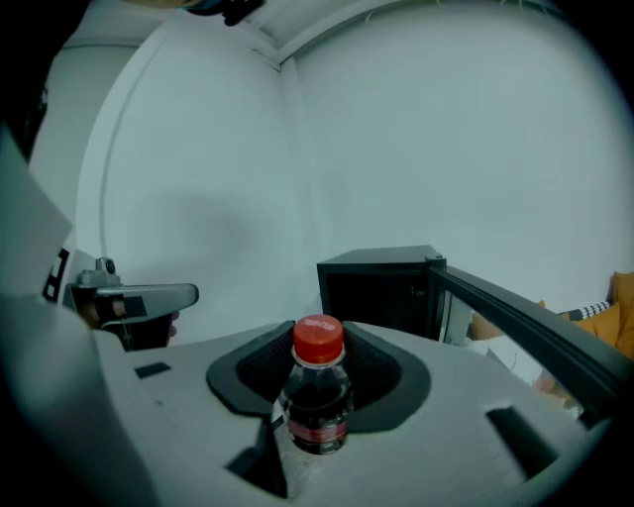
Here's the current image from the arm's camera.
Estimate the true distance between point [360, 173] and point [230, 267]. A rough figure will do.
79 cm
Estimate the true distance between point [240, 206] and point [241, 235]. A rough figure will do.
14 cm
Estimate the true distance between point [386, 186] and point [442, 219]. A rough figure will do.
31 cm
Tell which is farther away: point [240, 206] or point [356, 194].
point [356, 194]
Point [360, 173] vs point [230, 267]: is the first one nearer the camera? Return a boolean.
false
In this picture, how far from the camera is point [386, 186]? A rough figure will do.
67 cm
Depth reading at point [442, 219]? A rough figure will do.
55 cm
What distance is point [241, 235] from the camera at? A rough figure will do.
65 cm
